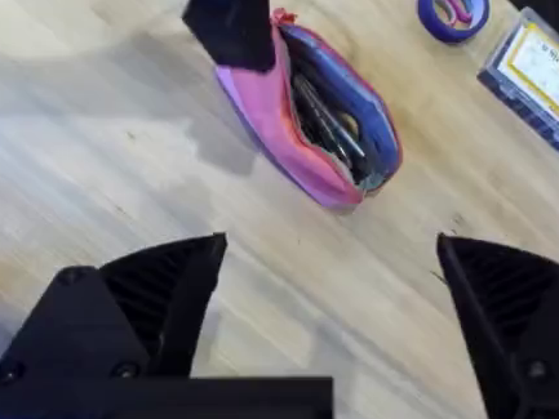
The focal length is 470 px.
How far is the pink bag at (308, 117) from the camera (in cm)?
49.0
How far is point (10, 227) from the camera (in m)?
0.42
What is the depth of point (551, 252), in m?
0.63
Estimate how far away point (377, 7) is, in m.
0.62
